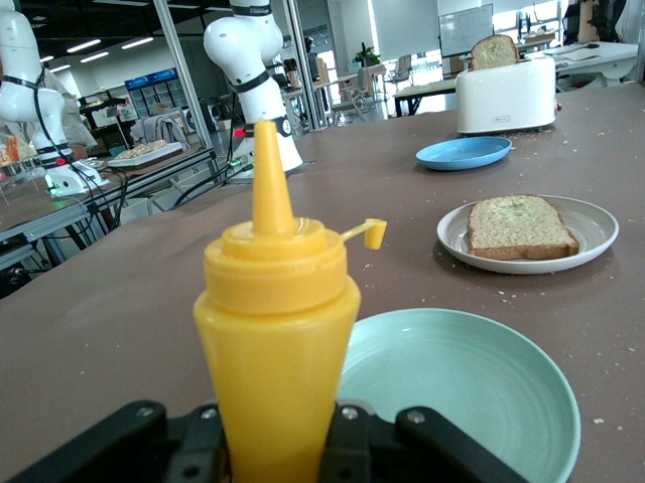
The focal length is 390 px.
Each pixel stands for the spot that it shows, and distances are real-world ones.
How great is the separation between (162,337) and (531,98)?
948 mm

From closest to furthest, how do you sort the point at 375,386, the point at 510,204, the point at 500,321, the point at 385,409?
the point at 385,409
the point at 375,386
the point at 500,321
the point at 510,204

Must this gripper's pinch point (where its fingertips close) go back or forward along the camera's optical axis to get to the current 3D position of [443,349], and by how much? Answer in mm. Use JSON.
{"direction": "forward", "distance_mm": 171}

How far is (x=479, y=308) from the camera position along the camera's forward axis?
389 millimetres

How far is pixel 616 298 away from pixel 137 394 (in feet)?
1.52

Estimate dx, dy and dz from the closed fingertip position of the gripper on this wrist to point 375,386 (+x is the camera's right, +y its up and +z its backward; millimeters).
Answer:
(52, -57, -153)

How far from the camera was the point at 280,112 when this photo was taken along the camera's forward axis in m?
1.04

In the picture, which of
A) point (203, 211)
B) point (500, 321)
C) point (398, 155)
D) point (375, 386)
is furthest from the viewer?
point (398, 155)

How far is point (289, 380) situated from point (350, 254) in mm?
467

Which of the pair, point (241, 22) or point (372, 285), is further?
point (241, 22)

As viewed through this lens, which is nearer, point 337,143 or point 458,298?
point 458,298

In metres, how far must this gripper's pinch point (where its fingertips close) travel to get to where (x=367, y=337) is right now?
0.20

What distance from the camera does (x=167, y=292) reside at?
56.1 centimetres

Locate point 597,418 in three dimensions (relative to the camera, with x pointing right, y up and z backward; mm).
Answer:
(183, -118, -260)

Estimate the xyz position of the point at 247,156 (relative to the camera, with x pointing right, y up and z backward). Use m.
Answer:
(-0.213, 0.238, -1.068)

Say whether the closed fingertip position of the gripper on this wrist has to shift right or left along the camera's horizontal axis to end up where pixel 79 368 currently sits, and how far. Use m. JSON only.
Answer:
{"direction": "left", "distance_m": 0.265}

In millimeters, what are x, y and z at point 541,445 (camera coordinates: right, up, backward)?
(133, -125, -237)

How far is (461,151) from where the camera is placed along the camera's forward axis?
887mm

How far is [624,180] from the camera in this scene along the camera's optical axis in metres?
0.60

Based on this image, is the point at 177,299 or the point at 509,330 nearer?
the point at 509,330

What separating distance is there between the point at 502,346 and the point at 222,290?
0.935 feet

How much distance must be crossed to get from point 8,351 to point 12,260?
929 millimetres

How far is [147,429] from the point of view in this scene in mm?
99

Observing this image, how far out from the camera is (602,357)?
0.995 feet

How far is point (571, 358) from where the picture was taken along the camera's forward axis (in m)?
0.31

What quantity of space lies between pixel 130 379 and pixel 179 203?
0.64 m

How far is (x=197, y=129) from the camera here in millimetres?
1979
